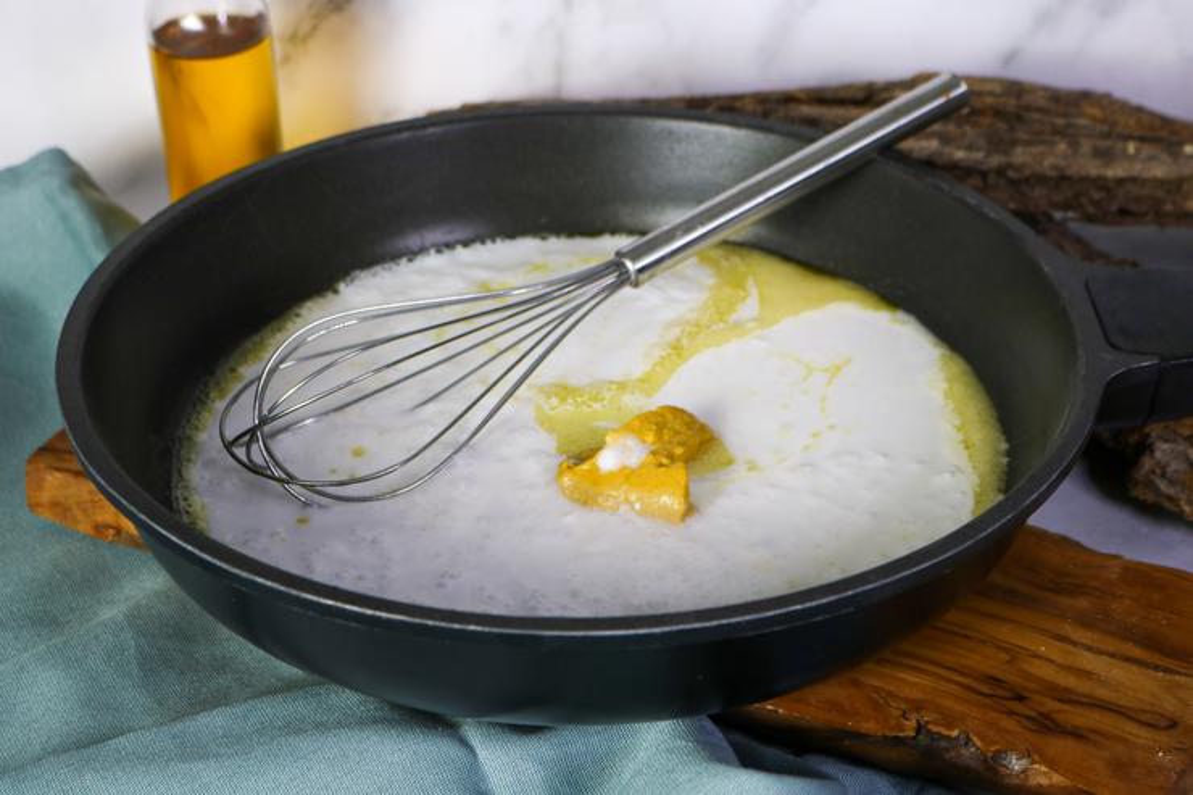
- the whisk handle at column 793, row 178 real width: 1.1 centimetres
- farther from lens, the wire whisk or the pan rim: the wire whisk
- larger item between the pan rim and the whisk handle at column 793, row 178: the pan rim
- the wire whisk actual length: 24.0 centimetres
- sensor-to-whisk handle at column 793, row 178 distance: 70.8 centimetres
